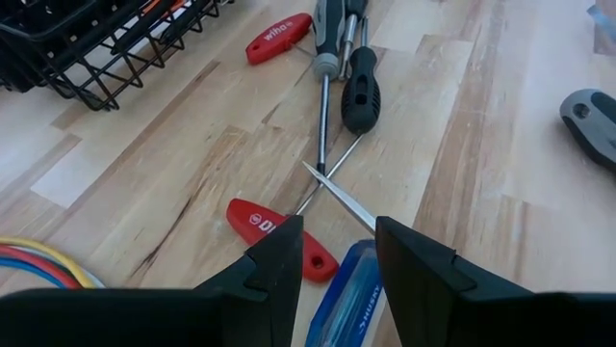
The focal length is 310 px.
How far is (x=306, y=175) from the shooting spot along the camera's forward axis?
0.21 metres

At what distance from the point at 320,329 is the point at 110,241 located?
148 mm

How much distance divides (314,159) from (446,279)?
16.5cm

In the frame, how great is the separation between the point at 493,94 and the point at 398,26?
11.6cm

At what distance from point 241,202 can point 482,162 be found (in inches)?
6.37

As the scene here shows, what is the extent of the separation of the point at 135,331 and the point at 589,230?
229mm

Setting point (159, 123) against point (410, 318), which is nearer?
point (410, 318)

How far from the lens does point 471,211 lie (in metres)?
0.19

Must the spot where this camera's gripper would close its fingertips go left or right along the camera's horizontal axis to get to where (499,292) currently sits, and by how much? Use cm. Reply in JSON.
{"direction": "right", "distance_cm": 2.5}

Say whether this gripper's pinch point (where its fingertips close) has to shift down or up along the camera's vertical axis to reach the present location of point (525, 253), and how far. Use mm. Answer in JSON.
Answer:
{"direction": "down", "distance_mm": 24}

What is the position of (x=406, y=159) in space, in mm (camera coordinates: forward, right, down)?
(215, 66, -12)

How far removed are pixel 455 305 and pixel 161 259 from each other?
181 mm

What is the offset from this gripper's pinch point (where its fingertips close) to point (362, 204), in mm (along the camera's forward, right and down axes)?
(89, 22, -1)

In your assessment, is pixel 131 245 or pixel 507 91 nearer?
pixel 131 245

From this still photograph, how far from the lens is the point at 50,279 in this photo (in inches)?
7.27

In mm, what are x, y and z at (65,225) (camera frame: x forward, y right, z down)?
(211, -167, 33)

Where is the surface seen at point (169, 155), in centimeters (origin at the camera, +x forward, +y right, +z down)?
(23.6, -10.7, -1.6)

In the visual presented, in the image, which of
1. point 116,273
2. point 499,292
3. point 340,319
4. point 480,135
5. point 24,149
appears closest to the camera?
point 499,292

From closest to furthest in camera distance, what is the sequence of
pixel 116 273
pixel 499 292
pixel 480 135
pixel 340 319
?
1. pixel 499 292
2. pixel 340 319
3. pixel 116 273
4. pixel 480 135

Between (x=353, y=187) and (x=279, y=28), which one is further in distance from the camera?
(x=279, y=28)

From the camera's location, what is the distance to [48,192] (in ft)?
0.74

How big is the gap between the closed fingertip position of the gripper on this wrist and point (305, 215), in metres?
0.09

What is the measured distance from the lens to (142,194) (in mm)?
219

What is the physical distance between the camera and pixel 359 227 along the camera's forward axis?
0.19m

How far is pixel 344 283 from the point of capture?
158 millimetres

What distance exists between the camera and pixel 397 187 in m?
0.20

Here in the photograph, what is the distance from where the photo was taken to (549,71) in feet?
0.82
